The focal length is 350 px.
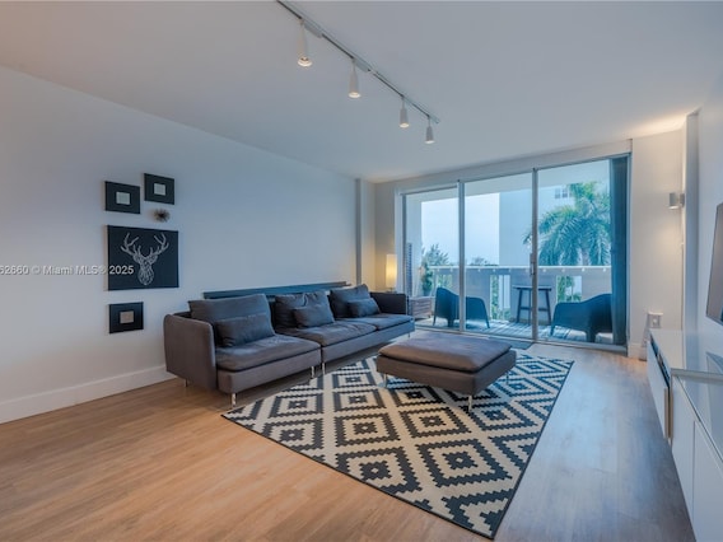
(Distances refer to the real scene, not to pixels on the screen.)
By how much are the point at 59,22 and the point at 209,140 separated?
1823mm

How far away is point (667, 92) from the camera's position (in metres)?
2.89

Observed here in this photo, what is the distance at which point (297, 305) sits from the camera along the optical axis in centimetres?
429

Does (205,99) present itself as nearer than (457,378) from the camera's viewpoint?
No

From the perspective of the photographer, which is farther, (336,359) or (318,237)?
(318,237)

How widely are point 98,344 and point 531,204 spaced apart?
5.27 m

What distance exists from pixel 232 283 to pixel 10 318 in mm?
1857

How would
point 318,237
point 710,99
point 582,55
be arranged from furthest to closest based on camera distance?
point 318,237, point 710,99, point 582,55

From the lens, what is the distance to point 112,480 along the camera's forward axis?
200 cm

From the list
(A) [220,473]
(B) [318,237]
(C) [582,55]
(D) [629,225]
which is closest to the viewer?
(A) [220,473]

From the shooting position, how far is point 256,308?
378 centimetres

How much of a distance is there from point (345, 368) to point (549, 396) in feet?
6.60

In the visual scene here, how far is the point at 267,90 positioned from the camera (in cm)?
298

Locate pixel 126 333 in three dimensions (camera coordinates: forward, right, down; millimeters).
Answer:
(3423, -2191, 592)

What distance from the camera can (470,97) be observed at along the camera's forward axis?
3.04m

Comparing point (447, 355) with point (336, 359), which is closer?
point (447, 355)

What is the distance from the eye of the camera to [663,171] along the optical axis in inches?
151

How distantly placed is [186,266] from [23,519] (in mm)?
2449

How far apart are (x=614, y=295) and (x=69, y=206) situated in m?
5.87

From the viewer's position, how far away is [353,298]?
16.4 ft

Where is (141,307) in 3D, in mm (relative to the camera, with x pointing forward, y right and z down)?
(3500, -2098, 349)

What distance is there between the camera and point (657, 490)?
172 cm

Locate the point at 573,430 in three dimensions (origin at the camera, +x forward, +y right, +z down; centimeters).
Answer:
(235, 146, 110)
